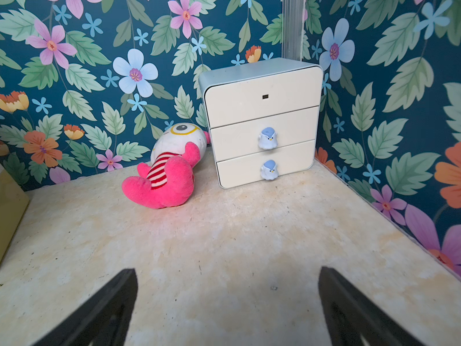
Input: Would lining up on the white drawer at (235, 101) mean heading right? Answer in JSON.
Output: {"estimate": true}
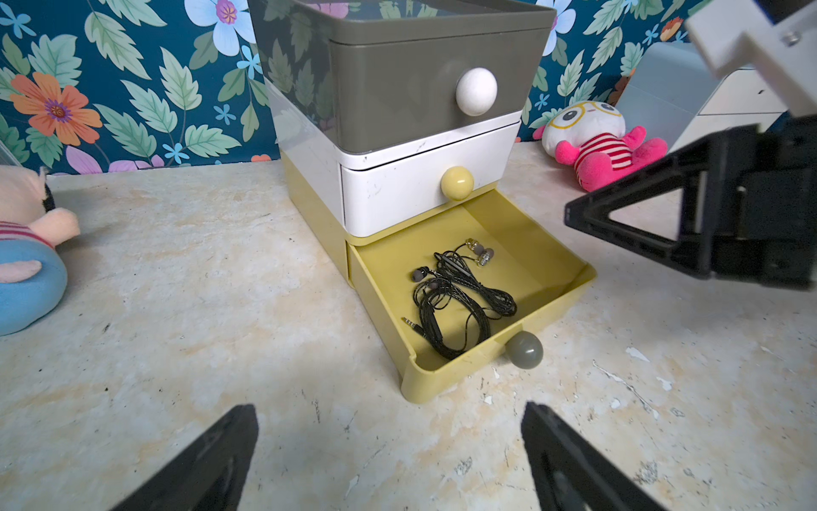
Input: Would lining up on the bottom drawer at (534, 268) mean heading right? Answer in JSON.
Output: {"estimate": true}
